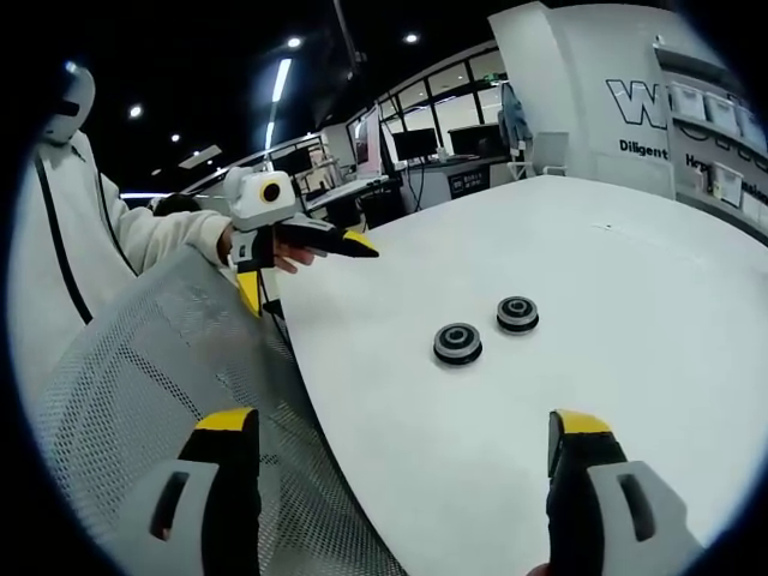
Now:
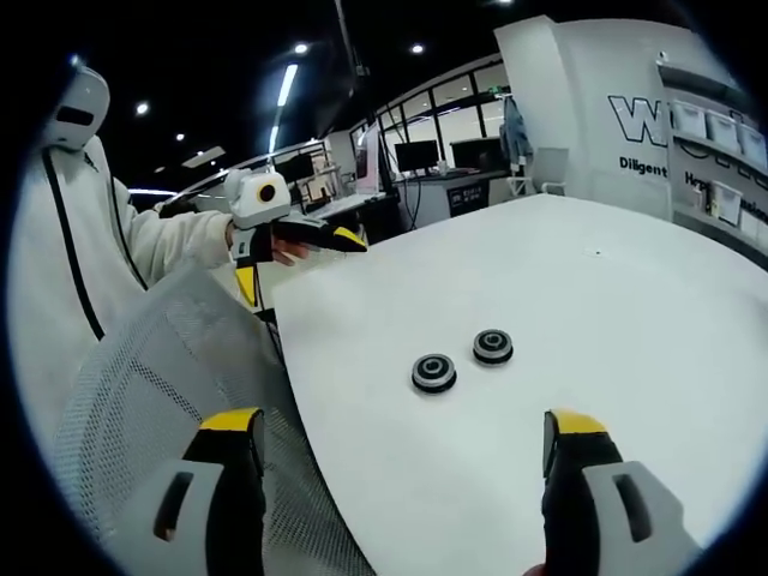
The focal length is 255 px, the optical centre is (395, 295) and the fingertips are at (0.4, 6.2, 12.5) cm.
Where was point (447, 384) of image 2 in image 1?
[471, 355]
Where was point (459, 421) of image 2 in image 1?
[488, 394]
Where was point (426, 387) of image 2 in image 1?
[450, 358]
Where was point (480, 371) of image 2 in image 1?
[505, 340]
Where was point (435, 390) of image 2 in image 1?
[459, 361]
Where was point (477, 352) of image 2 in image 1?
[501, 319]
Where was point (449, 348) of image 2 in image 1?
[472, 317]
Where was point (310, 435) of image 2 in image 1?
[323, 423]
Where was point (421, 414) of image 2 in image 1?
[445, 388]
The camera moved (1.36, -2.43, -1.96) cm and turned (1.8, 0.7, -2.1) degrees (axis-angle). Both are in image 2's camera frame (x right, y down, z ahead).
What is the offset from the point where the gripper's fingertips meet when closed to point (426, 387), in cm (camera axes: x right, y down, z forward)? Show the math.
Same point in image 1: (450, 358)
Lens distortion: small
With the camera's turn undone = (450, 358) rotated by (-1.8, -0.7, 2.1) degrees = (445, 368)
Parallax in x = 445 - 426 = 19 px
Pixels from centre = 445 - 395 = 50 px
Depth = (focal length · move right - pixels from centre · move ahead) / parallax = (255 · 1.36 - 50 · (-1.96)) / 19 = (346.8 - (-98)) / 19 = 444.8 / 19 = 23.4 cm
Right of the camera ≈ 3.0 cm
Down from the camera ≈ 8.8 cm
From the fingertips = (right, down, depth) - fingertips = (3.0, 8.8, 23.4) - (0.4, 6.2, 12.5) = (2.6, 2.6, 10.9) cm
If I closed now, would that point be between the fingertips? no
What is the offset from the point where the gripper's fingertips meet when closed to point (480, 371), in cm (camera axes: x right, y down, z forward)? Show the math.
Same point in image 1: (505, 340)
Lens distortion: too large to triangulate
Estimated depth ≈ 25.0 cm
Right of the camera ≈ 9.0 cm
Down from the camera ≈ 8.0 cm
From the fingertips = (right, down, depth) - fingertips = (9.0, 8.0, 25.0) - (0.4, 6.2, 12.5) = (8.6, 1.8, 12.5) cm
If I closed now, would that point be between the fingertips? no
